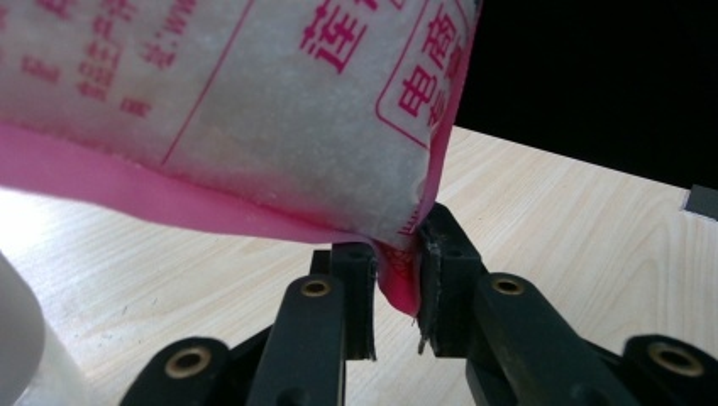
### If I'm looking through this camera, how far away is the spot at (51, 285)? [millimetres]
200mm

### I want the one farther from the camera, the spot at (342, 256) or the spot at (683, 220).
The spot at (683, 220)

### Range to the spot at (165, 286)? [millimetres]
199mm

